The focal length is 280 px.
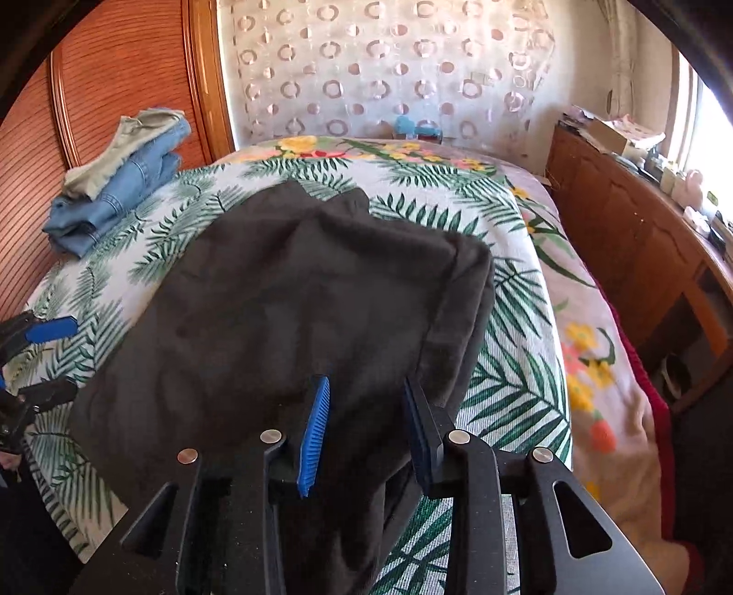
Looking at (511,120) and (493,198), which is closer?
(493,198)

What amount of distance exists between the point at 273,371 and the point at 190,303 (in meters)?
0.08

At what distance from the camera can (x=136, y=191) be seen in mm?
305

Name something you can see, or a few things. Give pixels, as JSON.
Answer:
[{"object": "wooden cabinet", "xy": [642, 256]}, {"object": "wooden headboard", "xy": [115, 92]}]

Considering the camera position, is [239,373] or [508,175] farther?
[508,175]

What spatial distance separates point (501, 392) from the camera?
135 mm

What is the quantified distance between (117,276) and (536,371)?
1.084 ft

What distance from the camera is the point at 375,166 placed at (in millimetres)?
306

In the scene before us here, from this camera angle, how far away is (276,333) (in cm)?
14.9

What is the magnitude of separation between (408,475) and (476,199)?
0.25 m

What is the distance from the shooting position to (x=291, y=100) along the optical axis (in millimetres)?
1651

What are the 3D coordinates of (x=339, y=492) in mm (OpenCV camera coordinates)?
(-9, 69, 99)

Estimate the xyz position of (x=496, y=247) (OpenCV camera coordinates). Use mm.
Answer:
(99, -51, 197)

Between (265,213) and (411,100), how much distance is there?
1952 millimetres

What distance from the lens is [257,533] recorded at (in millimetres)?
45

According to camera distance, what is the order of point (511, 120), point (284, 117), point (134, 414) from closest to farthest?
point (134, 414)
point (511, 120)
point (284, 117)

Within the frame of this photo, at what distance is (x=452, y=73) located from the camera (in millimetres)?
1334

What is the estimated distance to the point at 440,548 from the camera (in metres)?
0.09
